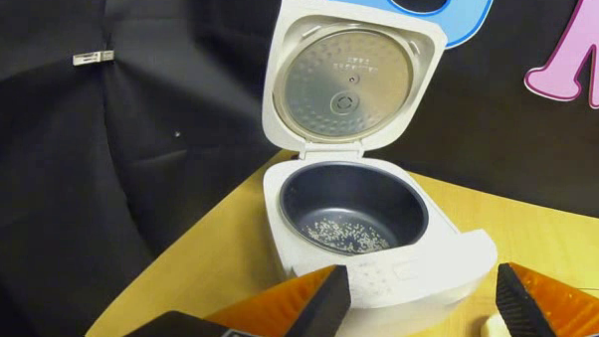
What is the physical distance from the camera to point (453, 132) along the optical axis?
1.908 ft

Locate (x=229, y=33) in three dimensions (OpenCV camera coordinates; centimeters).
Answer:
(-18.0, -32.3, 65.1)

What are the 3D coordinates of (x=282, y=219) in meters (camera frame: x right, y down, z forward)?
(-0.024, 0.070, 0.393)

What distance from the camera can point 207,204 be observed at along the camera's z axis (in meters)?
0.937

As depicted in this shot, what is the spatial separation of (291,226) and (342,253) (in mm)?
70

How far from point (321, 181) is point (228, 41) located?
423 mm

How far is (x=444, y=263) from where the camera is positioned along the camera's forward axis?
0.283m

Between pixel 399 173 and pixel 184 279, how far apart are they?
1.308 feet

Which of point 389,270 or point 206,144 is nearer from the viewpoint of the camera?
point 389,270

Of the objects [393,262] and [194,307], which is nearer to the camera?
[393,262]

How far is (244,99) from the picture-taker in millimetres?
775

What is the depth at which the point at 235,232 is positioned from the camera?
561mm

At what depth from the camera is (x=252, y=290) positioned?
0.449 m

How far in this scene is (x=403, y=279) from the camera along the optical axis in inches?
10.60

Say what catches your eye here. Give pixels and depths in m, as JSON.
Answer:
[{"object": "white rice cooker", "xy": [396, 269], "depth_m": 0.278}]

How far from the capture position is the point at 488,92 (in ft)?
1.599

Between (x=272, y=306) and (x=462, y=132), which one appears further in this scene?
(x=462, y=132)

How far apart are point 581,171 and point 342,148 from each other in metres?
0.542
